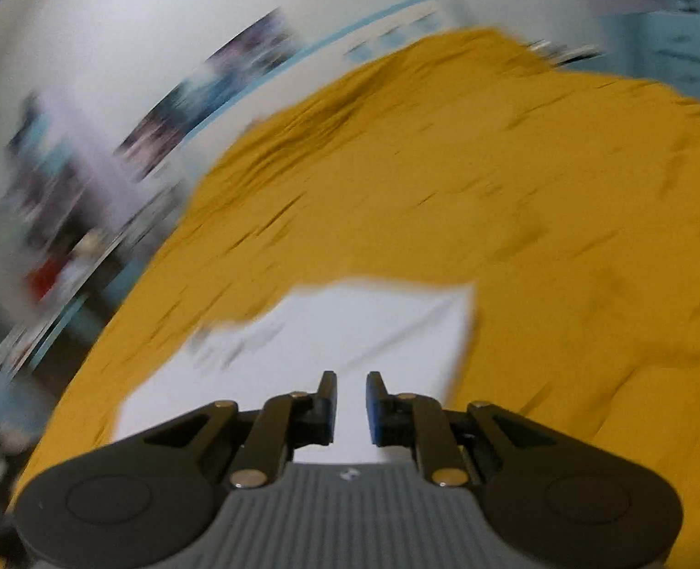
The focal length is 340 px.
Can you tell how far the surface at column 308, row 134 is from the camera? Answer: About 123 centimeters
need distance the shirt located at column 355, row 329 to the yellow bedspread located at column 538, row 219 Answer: About 21 centimeters
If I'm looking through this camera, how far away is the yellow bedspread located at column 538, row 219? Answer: About 30 centimeters
